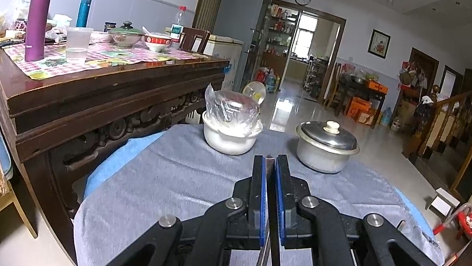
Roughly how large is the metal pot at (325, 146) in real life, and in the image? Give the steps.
True size ≈ 16.3 cm
Opposite edges: (328, 121), (328, 173)
Apparent size = 173 − 121 = 52 px
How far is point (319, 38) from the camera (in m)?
4.717
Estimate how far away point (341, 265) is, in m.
0.047
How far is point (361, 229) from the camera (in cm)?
6.5
